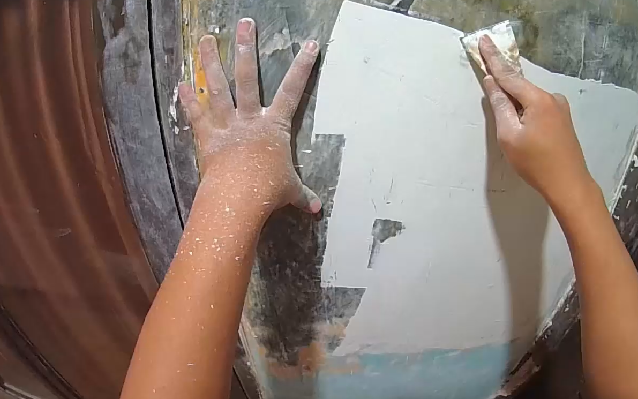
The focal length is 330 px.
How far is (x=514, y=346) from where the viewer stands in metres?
0.547

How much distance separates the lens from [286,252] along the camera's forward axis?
1.268 ft

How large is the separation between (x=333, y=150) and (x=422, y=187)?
10.5 cm

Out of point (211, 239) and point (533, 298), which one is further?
point (533, 298)

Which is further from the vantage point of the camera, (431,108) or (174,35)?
(431,108)

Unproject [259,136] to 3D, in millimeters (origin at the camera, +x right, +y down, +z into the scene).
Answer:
(-47, -50, 257)

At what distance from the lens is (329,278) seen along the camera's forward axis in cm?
41.1

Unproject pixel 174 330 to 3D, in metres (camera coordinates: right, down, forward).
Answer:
(-0.093, 0.080, 0.181)

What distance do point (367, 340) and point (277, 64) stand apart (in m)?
0.422

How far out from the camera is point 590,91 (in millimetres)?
274

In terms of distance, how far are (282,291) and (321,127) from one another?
0.740 feet

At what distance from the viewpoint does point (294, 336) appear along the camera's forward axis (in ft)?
1.557

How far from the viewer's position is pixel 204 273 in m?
0.197

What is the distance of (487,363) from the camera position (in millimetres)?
566

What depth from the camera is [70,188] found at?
0.553 meters

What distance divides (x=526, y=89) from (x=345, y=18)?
0.167 metres

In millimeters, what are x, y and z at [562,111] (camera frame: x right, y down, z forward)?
(203, -78, 216)

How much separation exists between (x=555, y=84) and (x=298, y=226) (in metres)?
0.332

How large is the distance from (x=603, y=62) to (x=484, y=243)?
28.8 cm

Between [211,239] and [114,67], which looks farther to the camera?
[114,67]

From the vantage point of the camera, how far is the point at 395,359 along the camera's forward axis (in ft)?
1.723

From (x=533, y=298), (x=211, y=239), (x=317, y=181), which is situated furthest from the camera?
(x=533, y=298)

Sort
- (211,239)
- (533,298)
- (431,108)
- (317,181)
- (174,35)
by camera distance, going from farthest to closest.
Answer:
(533,298), (317,181), (431,108), (174,35), (211,239)
